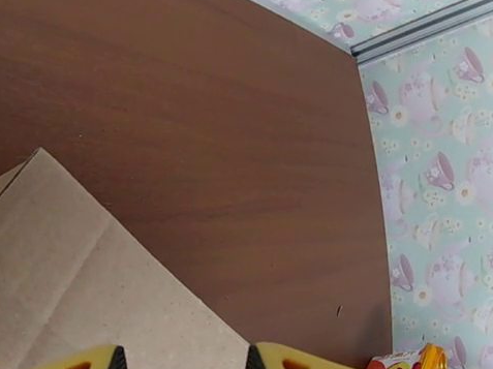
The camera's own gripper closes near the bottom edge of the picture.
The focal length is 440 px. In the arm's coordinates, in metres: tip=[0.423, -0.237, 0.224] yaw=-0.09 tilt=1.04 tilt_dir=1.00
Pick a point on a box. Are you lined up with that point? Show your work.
Box: at (26, 278)
Where the gripper would land if lowered vertically: (99, 339)
Offset right in the image ≈ -0.026 m
Offset up in the image ≈ 0.018 m
Image right, in the arm's axes = (cos(yaw), sin(yaw)) = (cos(-0.09), sin(-0.09)) = (0.996, -0.090)
Image up, in the arm's axes = (-sin(yaw), cos(yaw)) = (0.090, 0.996)
Move = offset right × image right + offset up × image up = -0.026 × (0.996, -0.090) + 0.018 × (0.090, 0.996) = (-0.024, 0.020) m
New position = tip + move = (0.423, -0.237) + (-0.024, 0.020) = (0.399, -0.217) m
Length of the move = √((-0.024)² + 0.020²) = 0.031 m
Lined up (within 0.02 m)? 0.031 ≥ 0.02, so no
